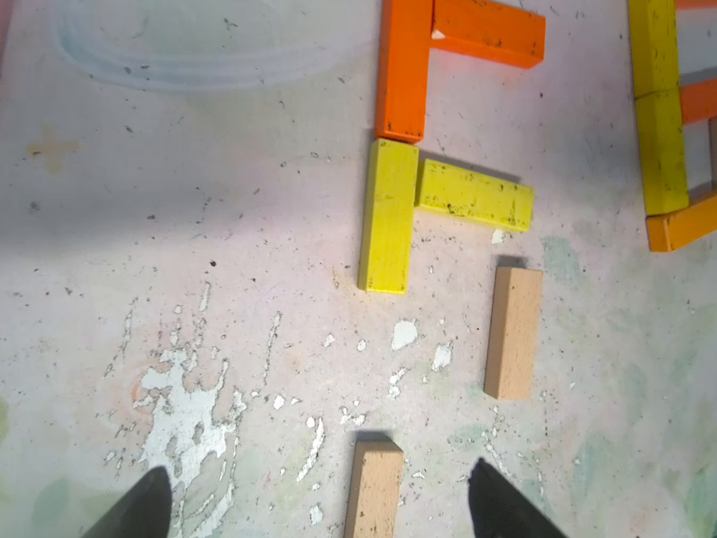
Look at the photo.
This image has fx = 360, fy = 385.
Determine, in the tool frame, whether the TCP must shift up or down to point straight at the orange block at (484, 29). For pointing at the orange block at (484, 29), the required vertical shift in the gripper frame is up.
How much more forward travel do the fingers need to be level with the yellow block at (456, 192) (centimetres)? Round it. Close to 17 cm.
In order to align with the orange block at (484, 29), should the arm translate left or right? Right, no doubt.
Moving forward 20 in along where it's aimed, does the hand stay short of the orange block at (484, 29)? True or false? False
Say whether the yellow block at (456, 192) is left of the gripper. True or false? False
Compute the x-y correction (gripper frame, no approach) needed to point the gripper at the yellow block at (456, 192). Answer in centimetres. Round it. Shift 9 cm to the right and 2 cm up.
